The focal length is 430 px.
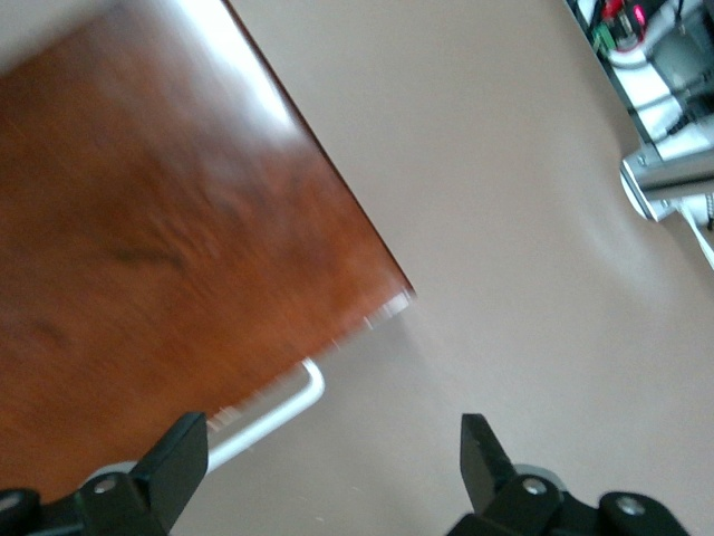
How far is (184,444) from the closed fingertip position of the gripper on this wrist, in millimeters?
55

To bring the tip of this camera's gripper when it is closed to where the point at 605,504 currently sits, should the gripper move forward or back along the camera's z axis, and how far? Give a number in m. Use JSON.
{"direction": "back", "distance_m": 0.067}

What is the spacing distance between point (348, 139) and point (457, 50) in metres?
0.160

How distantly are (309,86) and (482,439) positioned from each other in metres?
0.440

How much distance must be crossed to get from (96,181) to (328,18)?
1.094ft

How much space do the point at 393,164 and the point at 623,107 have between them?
0.282m

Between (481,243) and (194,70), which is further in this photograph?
(481,243)

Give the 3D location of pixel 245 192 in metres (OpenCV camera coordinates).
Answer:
(-0.072, -0.050, 0.270)

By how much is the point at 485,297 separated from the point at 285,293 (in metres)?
0.301

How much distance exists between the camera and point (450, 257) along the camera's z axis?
0.498 m

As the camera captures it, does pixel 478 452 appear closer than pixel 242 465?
Yes

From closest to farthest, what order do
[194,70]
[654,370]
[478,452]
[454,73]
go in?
[478,452] → [194,70] → [454,73] → [654,370]

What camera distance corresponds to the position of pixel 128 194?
0.265m

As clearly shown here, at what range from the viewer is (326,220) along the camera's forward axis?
0.275 m

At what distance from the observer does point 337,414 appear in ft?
1.637

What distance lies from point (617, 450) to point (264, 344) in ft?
1.590

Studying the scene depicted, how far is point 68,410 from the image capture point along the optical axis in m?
0.269

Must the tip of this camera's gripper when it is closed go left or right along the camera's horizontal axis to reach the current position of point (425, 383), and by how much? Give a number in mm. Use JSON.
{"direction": "right", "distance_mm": 86}

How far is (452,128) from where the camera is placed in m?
0.491

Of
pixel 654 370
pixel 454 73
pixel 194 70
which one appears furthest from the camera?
pixel 654 370

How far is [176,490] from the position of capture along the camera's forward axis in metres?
0.126

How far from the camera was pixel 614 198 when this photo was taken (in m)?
0.510

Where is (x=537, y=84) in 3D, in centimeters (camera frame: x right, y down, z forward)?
(20.4, -21.7, 49.5)

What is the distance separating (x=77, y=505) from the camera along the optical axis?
0.099 m

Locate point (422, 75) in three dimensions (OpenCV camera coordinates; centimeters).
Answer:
(7.0, -22.2, 48.5)

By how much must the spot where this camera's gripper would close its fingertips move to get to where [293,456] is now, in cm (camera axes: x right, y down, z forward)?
(-6.7, 14.9, 33.3)
